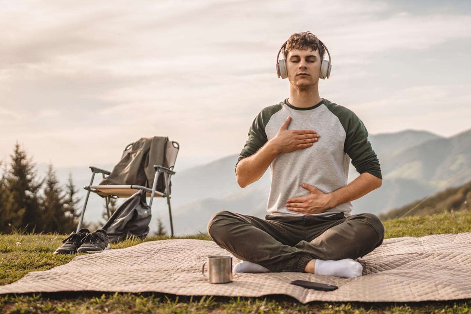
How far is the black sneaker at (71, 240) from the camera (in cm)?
393.8
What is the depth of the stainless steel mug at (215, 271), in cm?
231.1
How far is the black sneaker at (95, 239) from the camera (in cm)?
396.7
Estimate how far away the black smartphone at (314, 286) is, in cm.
221.7
